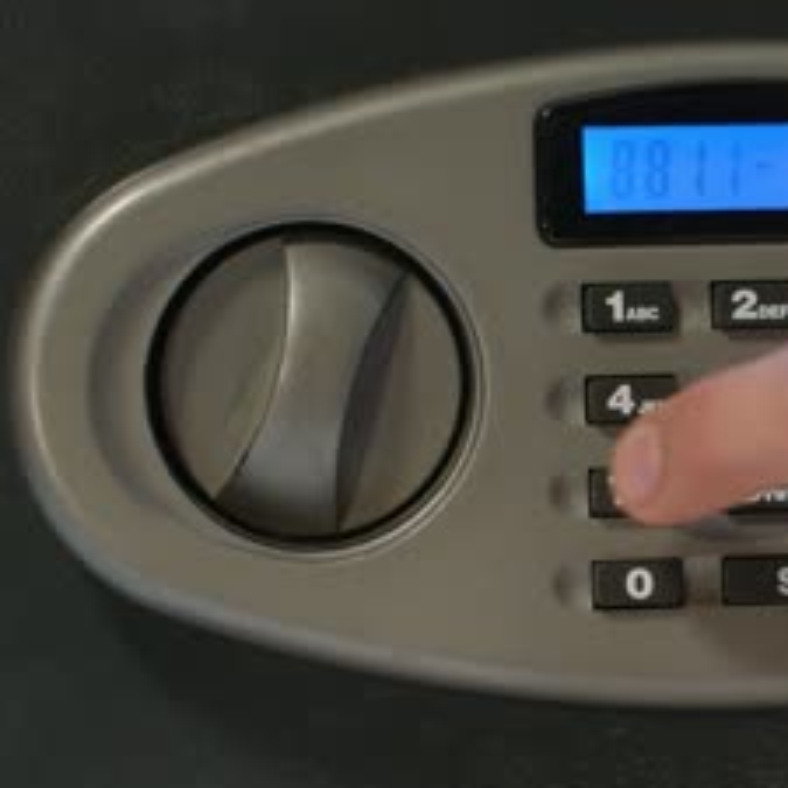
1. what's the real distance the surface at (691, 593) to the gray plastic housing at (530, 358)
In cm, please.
4.4 centimeters
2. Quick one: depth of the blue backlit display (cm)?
51.9 centimeters
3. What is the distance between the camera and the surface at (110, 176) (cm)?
51.1 centimeters
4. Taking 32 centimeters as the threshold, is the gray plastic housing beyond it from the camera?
yes
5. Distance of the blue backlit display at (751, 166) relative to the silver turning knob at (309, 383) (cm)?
7.7 centimeters
